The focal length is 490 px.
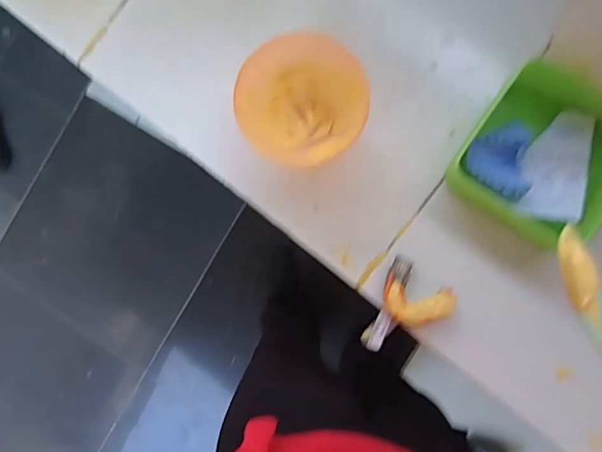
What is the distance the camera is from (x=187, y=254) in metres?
1.60

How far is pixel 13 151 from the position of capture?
144.1 cm

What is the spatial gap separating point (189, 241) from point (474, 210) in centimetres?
121.9

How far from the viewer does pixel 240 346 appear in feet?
4.55

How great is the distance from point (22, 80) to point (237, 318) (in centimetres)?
93.2

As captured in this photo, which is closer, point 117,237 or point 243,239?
point 243,239

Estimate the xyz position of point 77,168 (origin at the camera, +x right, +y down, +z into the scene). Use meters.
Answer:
(-0.665, -0.169, 1.451)

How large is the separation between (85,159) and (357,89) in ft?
3.97

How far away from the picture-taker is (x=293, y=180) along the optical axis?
0.52m

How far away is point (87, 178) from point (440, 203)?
1.24m

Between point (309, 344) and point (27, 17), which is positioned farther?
point (309, 344)

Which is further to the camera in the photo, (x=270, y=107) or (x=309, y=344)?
(x=309, y=344)

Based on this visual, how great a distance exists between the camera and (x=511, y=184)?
461 mm

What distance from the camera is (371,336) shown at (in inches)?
19.95

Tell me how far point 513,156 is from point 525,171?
2.3cm

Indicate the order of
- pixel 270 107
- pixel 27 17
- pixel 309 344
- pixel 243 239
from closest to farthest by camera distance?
pixel 270 107, pixel 27 17, pixel 309 344, pixel 243 239

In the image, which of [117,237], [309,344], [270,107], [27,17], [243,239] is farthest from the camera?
[117,237]

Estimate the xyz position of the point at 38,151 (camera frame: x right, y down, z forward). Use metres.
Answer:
(-0.773, -0.218, 1.435)

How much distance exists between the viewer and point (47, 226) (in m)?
1.48

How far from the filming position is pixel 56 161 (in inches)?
56.93

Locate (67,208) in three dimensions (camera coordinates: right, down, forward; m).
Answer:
(-0.710, -0.053, 1.486)

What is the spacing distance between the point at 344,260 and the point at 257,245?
0.87 meters

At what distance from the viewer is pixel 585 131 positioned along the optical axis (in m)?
0.48
